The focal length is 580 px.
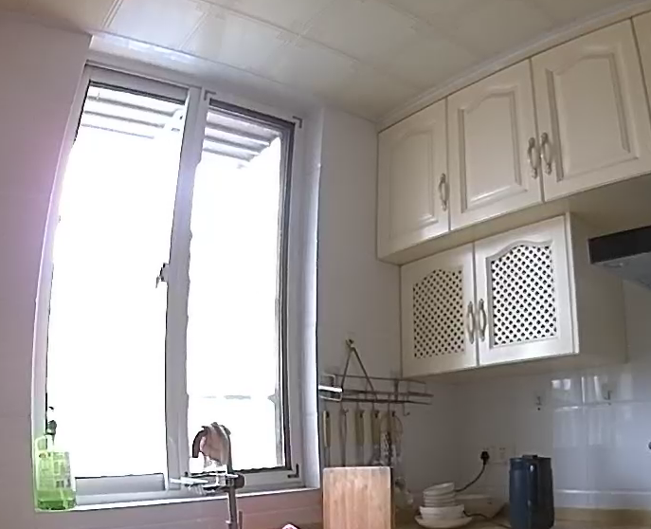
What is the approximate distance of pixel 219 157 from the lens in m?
2.14

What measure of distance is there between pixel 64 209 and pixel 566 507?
1938 mm

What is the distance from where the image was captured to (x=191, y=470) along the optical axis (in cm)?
168.0

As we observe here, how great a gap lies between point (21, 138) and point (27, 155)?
57 millimetres

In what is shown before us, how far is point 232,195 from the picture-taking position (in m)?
2.13

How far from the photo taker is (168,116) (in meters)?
2.10

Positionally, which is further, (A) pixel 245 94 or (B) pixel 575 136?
(A) pixel 245 94

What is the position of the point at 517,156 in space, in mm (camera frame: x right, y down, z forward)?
(598, -370, 1887)

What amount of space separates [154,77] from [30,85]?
0.53m

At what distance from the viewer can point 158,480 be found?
1.67 meters

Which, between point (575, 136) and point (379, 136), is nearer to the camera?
point (575, 136)

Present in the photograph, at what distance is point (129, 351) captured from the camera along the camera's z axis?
1.78m

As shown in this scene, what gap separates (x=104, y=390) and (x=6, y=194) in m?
0.65

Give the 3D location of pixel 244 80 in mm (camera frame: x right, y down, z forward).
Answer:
(-339, -726, 2273)

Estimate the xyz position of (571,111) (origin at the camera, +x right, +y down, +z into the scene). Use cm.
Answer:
(72.9, -51.9, 176.2)

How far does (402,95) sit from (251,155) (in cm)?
63.1

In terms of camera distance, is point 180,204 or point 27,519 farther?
point 180,204

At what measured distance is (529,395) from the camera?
2060 millimetres

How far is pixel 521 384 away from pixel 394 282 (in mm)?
611

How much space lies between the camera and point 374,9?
6.300 feet

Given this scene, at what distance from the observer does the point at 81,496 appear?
1.53 metres
